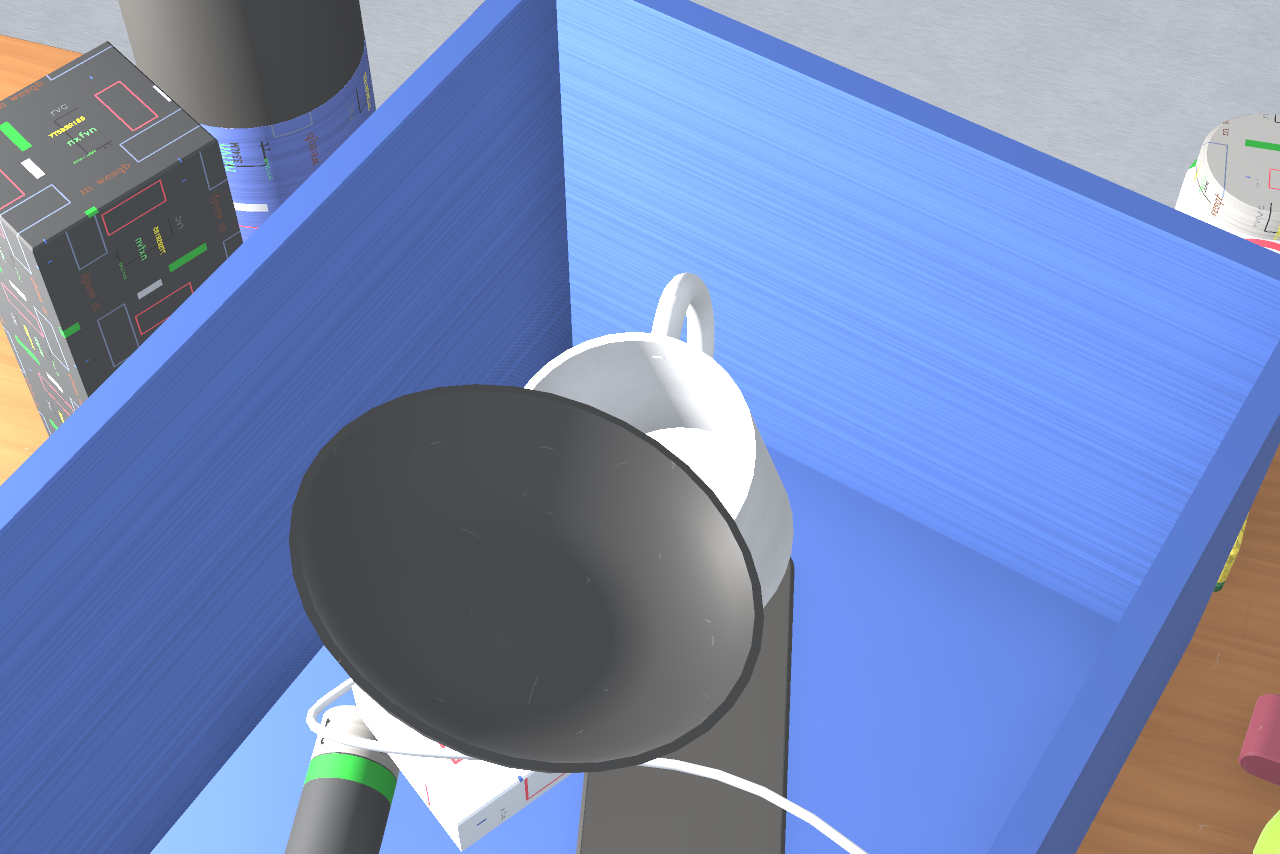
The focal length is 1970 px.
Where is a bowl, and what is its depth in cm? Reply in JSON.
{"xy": [526, 579], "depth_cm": 61.4}
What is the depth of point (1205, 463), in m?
0.69
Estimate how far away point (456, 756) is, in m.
0.69
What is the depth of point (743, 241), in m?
0.75
